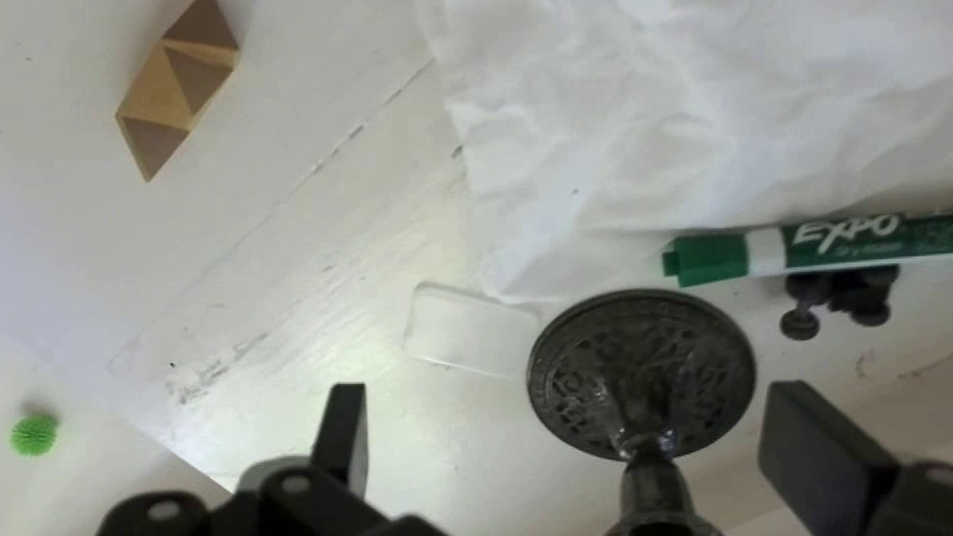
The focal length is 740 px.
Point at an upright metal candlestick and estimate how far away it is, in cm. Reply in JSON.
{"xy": [643, 422], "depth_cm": 28.7}
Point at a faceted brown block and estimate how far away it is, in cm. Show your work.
Position in the image: (178, 85)
Edges: (129, 150), (222, 15)
Size in the image = sqrt((222 - 129)^2 + (150 - 15)^2) = 164 px
True size ≈ 5.8 cm
Distance = focal length * true size / size in the image = 740 * 5.8 / 164 = 26.2 cm
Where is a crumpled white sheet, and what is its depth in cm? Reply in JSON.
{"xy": [719, 94], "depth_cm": 23.4}
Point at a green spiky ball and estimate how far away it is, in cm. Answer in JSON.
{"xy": [33, 434], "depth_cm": 76.8}
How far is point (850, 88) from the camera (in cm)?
23.3
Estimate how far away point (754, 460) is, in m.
0.341
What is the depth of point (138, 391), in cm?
36.7
